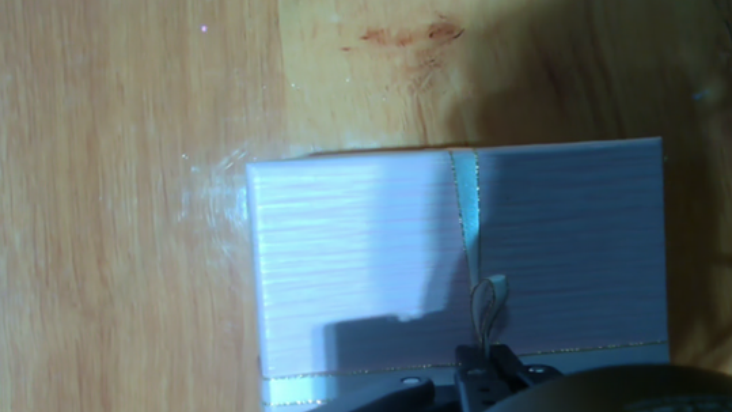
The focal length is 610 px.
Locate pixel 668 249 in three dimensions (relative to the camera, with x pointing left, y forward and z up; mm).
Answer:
(-160, 322, -23)

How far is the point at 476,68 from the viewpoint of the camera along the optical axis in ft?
1.032

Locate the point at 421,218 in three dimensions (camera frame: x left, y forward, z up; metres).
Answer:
(-0.017, 0.183, -0.004)

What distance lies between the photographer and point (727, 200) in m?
0.318

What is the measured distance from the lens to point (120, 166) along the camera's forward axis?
0.316 m

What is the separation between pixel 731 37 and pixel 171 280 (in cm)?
31.3

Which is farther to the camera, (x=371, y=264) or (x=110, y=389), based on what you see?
(x=110, y=389)

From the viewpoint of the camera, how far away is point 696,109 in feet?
1.035

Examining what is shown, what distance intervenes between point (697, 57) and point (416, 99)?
0.477 feet

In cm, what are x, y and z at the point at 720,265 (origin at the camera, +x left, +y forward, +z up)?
(-18.6, 31.9, -3.1)

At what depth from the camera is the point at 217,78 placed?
0.315m

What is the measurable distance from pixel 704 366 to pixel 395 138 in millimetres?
203

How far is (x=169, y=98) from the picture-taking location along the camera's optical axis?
31.5 cm

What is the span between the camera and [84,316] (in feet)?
1.049

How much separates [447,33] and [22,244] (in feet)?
0.792

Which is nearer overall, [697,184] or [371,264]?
[371,264]

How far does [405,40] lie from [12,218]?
0.718 feet

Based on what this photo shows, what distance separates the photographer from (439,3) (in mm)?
313

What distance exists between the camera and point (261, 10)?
1.028 feet

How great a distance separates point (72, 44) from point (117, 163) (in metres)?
0.063
